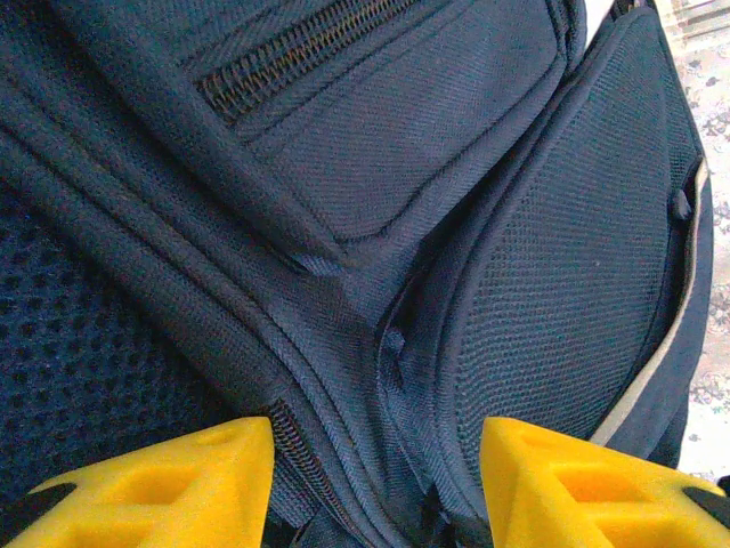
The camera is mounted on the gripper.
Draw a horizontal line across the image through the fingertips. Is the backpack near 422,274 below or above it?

In the image, the backpack near 422,274 is above the fingertips.

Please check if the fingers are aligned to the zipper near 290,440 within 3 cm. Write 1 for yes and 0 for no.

1

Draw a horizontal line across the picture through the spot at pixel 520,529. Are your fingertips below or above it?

In the picture, the fingertips are above the spot at pixel 520,529.

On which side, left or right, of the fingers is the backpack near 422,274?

right

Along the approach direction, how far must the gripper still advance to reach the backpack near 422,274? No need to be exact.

I'd say 0.05 m.

